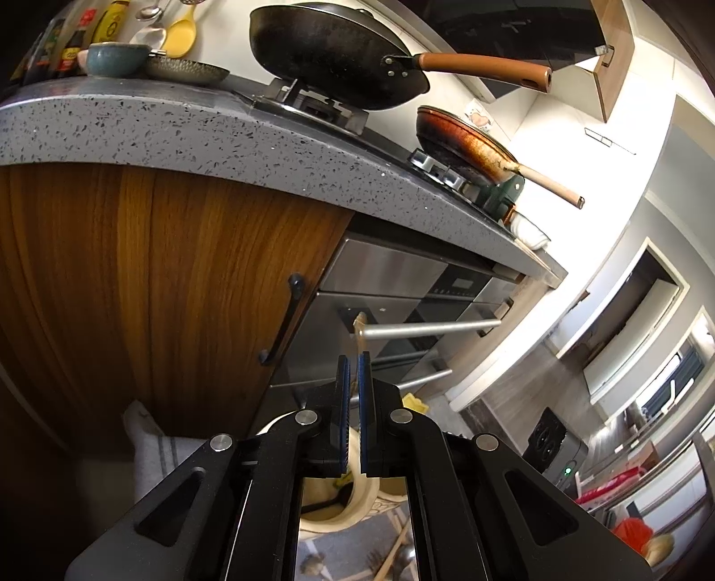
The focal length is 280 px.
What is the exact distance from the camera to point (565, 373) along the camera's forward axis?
8.488ft

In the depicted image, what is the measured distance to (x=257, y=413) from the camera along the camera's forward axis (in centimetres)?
46.2

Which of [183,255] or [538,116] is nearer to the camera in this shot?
[183,255]

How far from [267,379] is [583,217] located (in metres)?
1.210

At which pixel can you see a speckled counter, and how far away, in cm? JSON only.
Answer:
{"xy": [179, 139], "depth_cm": 11.9}

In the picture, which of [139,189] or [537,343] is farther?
[537,343]

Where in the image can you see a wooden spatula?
[360, 333]

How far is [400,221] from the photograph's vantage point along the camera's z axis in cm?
25.9

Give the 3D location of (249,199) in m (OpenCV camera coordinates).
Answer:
(-0.088, -0.078, 0.201)

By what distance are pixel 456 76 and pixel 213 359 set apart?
108.8cm

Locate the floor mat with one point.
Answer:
(346, 550)

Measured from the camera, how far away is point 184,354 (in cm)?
28.1

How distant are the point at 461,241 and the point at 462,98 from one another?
847 millimetres

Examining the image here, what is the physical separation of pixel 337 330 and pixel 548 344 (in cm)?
367.6

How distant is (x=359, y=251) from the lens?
30.6cm

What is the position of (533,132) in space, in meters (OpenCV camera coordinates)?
(0.827, -0.766, 0.928)

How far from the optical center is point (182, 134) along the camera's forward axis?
11.9 cm

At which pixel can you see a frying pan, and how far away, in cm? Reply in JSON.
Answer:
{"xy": [465, 143], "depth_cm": 52.6}

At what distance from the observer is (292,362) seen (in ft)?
1.332

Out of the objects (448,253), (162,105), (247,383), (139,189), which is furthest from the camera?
(448,253)

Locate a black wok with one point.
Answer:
(335, 49)

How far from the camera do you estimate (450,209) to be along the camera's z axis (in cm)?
28.2
